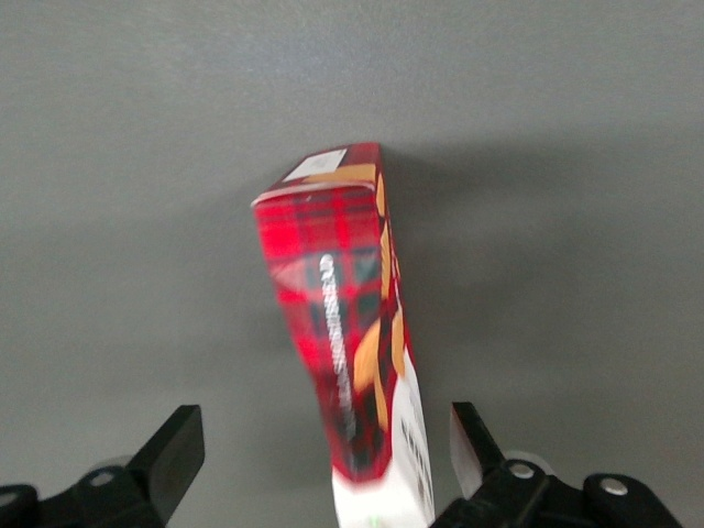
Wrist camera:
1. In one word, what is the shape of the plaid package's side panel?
Rectangular
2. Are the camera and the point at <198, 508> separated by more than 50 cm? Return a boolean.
false
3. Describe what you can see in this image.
A tall, narrow box with a red and black plaid pattern, orange shapes and a white lower part is on a plain grey surface. Two black gripper fingers reach in from the bottom left and bottom right corners. The picture is slightly blurry, and there are soft shadows around the box.
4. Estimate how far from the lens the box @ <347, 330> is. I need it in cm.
14.7 cm
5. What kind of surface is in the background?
A plain grey surface
